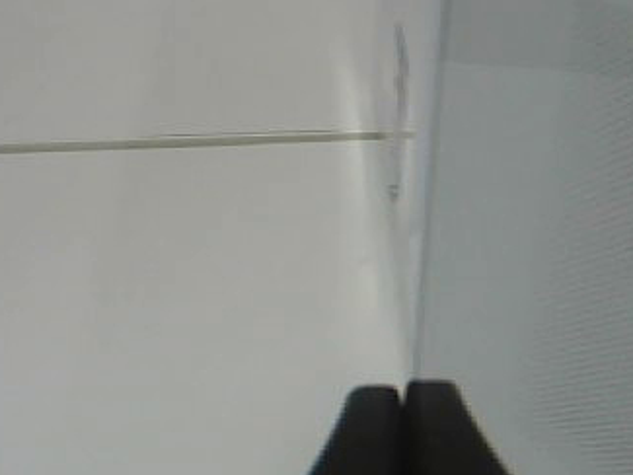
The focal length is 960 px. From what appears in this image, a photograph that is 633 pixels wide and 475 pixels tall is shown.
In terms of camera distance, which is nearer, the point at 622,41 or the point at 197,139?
the point at 622,41

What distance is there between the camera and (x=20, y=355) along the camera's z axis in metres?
0.438

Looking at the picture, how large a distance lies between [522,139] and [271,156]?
0.308m

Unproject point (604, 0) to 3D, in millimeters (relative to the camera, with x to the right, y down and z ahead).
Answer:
(67, -55, 219)

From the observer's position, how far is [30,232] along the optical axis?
1.671 ft

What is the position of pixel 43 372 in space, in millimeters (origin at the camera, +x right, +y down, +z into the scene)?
(-116, 58, 429)

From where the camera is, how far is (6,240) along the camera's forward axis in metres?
0.506

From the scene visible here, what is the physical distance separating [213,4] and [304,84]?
13.6cm

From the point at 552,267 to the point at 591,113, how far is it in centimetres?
5.4

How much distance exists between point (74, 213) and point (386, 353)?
0.194 metres

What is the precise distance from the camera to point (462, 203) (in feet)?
0.980

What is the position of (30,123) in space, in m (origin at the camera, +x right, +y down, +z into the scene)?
(-0.170, -0.068, 0.594)

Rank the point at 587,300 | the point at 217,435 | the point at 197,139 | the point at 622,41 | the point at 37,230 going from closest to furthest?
the point at 622,41, the point at 587,300, the point at 217,435, the point at 37,230, the point at 197,139

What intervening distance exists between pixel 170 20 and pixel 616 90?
51.7cm

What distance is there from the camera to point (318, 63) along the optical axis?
0.648 metres

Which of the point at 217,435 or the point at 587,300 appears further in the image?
the point at 217,435

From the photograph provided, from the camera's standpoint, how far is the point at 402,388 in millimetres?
413

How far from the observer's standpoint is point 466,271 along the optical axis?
1.019 feet

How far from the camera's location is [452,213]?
304 millimetres

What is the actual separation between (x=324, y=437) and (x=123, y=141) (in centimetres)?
25.6

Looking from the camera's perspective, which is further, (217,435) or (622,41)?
(217,435)

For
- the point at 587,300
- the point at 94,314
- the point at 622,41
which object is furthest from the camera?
the point at 94,314

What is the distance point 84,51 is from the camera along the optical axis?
666 millimetres
